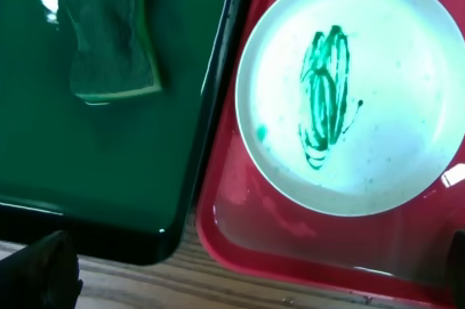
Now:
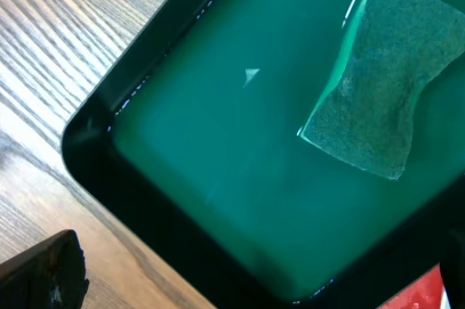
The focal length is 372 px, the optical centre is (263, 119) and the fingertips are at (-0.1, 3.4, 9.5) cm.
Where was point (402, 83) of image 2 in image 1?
[113, 21]
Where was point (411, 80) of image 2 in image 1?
[123, 17]
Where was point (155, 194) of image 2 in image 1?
[9, 211]
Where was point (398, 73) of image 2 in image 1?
[103, 15]
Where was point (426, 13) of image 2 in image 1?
out of view
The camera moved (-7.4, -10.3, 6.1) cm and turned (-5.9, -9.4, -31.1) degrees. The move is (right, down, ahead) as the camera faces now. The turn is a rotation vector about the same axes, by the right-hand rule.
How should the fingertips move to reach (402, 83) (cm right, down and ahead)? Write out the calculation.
In image 1: (113, 21)
Lens distortion: small
Corrected for the turn = (113, 21) rotated by (5.9, 9.4, 31.1) degrees = (254, -63)
Disparity in x = 254 - 402 = -148 px
Pixels from centre = 254 - 263 = -9 px
Depth = (focal length × move right - pixels from centre × move ahead) / disparity = (372 × (-7.4) - (-9) × 6.1) / (-148) = (-2752.8 - (-54.9)) / (-148) = -2697.9 / (-148) = 18.2 cm
Right of the camera = (x - centre x) × depth / focal length = (402 - 263) × 18.2 / 372 = 6.8 cm
Down from the camera = (y - centre y) × depth / focal length = (83 - 119) × 18.2 / 372 = -1.8 cm
Offset = (right, down, depth) - fingertips = (6.8, -1.8, 18.2) - (-0.1, 3.4, 9.5) = (6.9, -5.2, 8.7) cm
Would closing now pinch that exact spot? no
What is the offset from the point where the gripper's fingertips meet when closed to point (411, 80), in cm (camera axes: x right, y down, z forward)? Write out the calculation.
In image 1: (123, 17)
Lens distortion: small
Corrected for the turn = (123, 17) rotated by (5.9, 9.4, 31.1) degrees = (264, -63)
Disparity in x = 264 - 411 = -147 px
Pixels from centre = 264 - 263 = 1 px
Depth = (focal length × move right - pixels from centre × move ahead) / disparity = (372 × (-7.4) - 1 × 6.1) / (-147) = (-2752.8 - 6.1) / (-147) = -2758.9 / (-147) = 18.8 cm
Right of the camera = (x - centre x) × depth / focal length = (411 - 263) × 18.8 / 372 = 7.5 cm
Down from the camera = (y - centre y) × depth / focal length = (80 - 119) × 18.8 / 372 = -2.0 cm
Offset = (right, down, depth) - fingertips = (7.5, -2.0, 18.8) - (-0.1, 3.4, 9.5) = (7.6, -5.4, 9.3) cm
Would closing now pinch that exact spot? no
